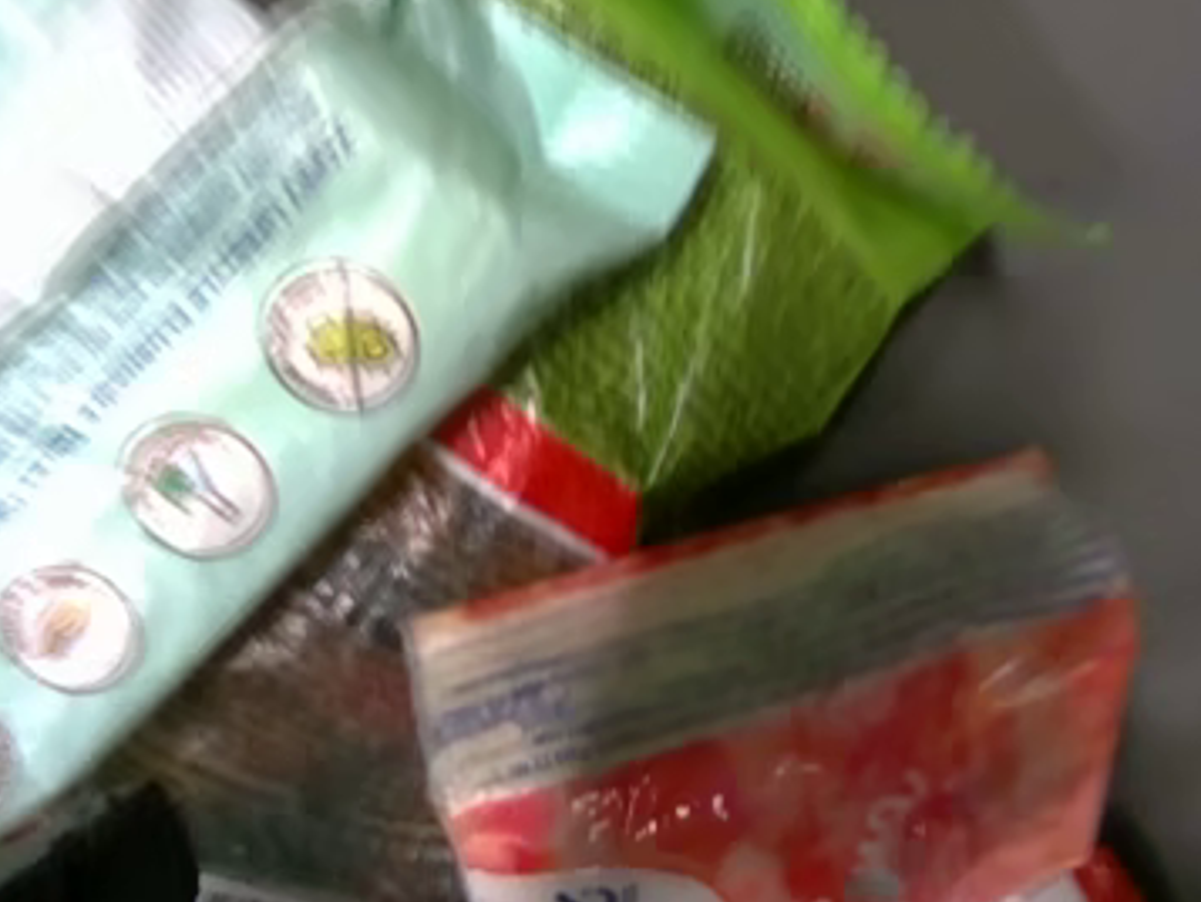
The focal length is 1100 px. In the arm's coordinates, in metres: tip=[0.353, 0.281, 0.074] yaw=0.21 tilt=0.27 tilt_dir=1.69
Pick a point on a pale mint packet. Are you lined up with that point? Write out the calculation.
Pale mint packet: pixel (270, 217)
Going straight down, the gripper lands at: (727, 813)
Offset right in the image ≈ -0.038 m
Offset up in the image ≈ 0.053 m
Image right, in the arm's axes = (cos(yaw), sin(yaw)) = (cos(0.21), sin(0.21)) = (0.978, 0.208)
Image up, in the arm's axes = (-sin(yaw), cos(yaw)) = (-0.208, 0.978)
Move = offset right · image right + offset up · image up = -0.038 · (0.978, 0.208) + 0.053 · (-0.208, 0.978) = (-0.048, 0.044) m
Target = tip + move = (0.353, 0.281) + (-0.048, 0.044) = (0.305, 0.325) m
Distance to move = √((-0.048)² + 0.044²) = 0.065 m
Lined up (within 0.02 m)? 0.065 ≥ 0.02, so no
